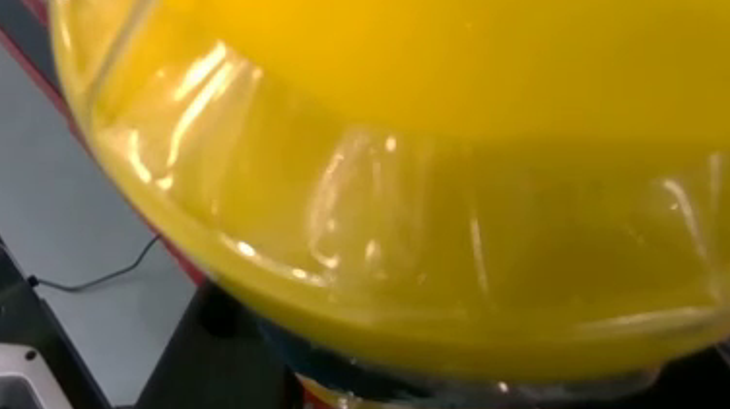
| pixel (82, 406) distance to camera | 0.44 m |
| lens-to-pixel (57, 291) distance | 1.30 m |
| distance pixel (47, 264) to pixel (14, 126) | 0.40 m |
